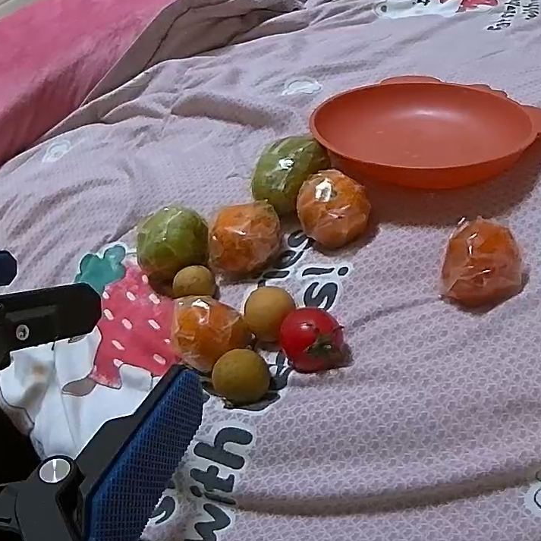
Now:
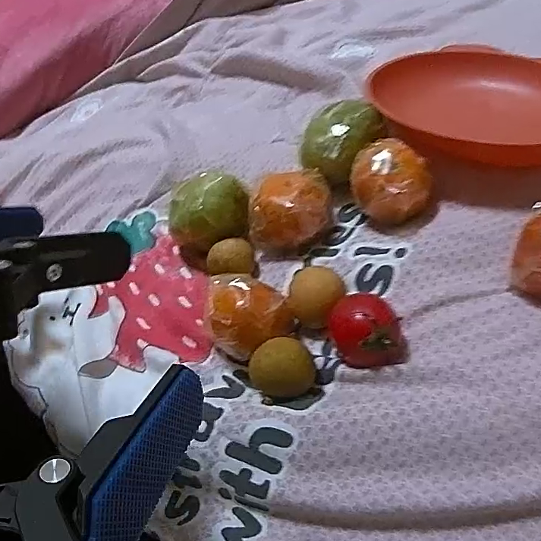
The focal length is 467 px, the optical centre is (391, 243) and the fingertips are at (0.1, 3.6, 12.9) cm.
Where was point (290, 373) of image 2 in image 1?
[248, 380]
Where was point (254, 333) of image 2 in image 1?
[214, 346]
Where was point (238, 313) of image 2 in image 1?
[200, 330]
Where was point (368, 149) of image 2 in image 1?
[311, 180]
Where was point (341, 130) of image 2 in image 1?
[287, 164]
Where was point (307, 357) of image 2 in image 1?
[262, 366]
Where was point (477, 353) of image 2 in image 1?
[410, 355]
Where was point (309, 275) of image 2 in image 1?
[262, 294]
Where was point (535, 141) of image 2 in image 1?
[464, 163]
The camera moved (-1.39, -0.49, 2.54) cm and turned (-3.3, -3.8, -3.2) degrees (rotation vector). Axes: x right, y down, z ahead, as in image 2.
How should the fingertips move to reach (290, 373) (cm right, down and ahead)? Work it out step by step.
In image 1: (248, 380)
Lens distortion: too large to triangulate
Estimated depth ≈ 16.9 cm
Right of the camera ≈ -3.8 cm
Down from the camera ≈ 5.0 cm
From the fingertips = (right, down, depth) - fingertips = (-3.8, 5.0, 16.9) - (0.1, 3.6, 12.9) = (-3.9, 1.4, 4.0) cm
Between the fingers? no
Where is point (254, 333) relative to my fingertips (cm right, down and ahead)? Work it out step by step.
In image 1: (214, 346)
Lens distortion: too large to triangulate
Estimated depth ≈ 17.8 cm
Right of the camera ≈ -5.5 cm
Down from the camera ≈ 3.6 cm
From the fingertips = (right, down, depth) - fingertips = (-5.5, 3.6, 17.8) - (0.1, 3.6, 12.9) = (-5.6, 0.0, 4.9) cm
Between the fingers? no
